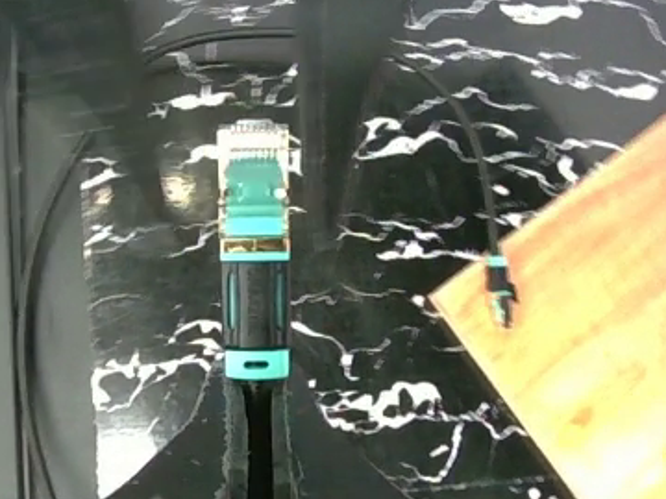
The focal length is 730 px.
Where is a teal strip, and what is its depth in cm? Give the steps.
Position in the image: (269, 365)
Edge pixels: (226, 365), (289, 365)
Apparent size = 289 - 226 = 63 px
True size ≈ 1.1 cm
Depth = focal length × true size / apparent size = 730 × 1.1 / 63 = 12.7 cm
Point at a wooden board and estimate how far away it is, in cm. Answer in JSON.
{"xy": [646, 374], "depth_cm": 44.1}
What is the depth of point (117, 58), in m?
0.096
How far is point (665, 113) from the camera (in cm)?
47.8
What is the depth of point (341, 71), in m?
0.096
